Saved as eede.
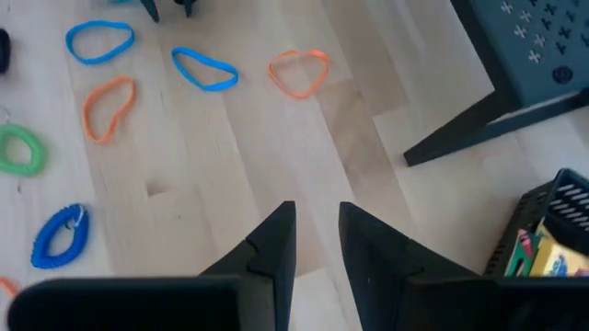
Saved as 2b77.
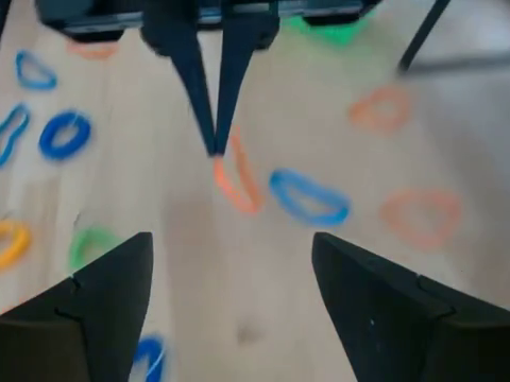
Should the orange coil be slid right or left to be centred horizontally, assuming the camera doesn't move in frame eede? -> Right
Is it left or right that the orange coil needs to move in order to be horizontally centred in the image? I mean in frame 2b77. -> Left
